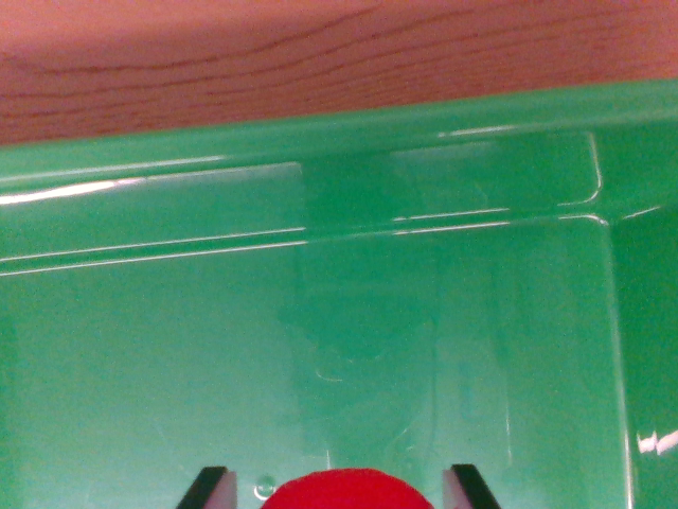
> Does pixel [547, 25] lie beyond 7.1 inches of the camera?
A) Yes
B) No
A
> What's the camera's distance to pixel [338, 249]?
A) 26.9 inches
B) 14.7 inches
B
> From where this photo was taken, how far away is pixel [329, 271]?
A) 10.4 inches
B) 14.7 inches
B
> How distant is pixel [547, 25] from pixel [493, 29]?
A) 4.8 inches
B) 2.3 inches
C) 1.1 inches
C
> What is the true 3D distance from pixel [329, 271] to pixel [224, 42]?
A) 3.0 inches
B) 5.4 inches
B
